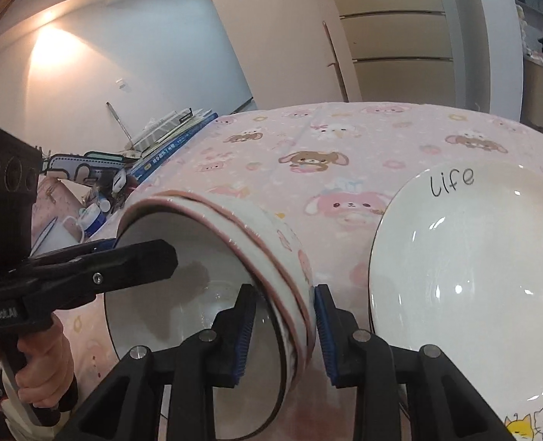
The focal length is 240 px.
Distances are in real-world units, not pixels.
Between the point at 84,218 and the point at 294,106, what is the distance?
0.531 m

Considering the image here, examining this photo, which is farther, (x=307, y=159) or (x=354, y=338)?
(x=307, y=159)

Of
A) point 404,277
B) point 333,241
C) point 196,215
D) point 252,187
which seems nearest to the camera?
point 196,215

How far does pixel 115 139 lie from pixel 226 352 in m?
2.550

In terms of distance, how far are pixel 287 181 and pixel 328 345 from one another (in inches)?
8.96

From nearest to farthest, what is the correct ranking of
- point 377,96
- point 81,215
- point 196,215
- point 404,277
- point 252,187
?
point 196,215, point 404,277, point 252,187, point 81,215, point 377,96

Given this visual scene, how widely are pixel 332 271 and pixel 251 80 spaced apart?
1917 mm

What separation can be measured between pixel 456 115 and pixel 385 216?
0.347m

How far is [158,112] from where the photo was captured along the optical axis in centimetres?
223.8

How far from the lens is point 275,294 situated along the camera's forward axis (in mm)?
84

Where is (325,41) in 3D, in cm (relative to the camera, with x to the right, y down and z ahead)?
(31.7, -112.6, 113.2)

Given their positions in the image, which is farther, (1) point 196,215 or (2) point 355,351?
(1) point 196,215

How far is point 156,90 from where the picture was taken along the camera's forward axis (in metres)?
2.143

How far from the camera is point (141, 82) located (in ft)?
6.437

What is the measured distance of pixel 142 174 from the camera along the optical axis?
47.7cm

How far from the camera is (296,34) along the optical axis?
1.246 m

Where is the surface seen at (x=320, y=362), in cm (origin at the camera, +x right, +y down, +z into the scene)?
(3.0, 8.9, 12.6)

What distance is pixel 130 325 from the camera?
4.79 inches

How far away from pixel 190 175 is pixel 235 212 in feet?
1.117

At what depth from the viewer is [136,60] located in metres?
1.821

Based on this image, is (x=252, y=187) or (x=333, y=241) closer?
(x=333, y=241)

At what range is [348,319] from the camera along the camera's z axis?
0.085 meters

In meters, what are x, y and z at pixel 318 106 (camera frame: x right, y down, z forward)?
(0.096, -0.240, 0.450)
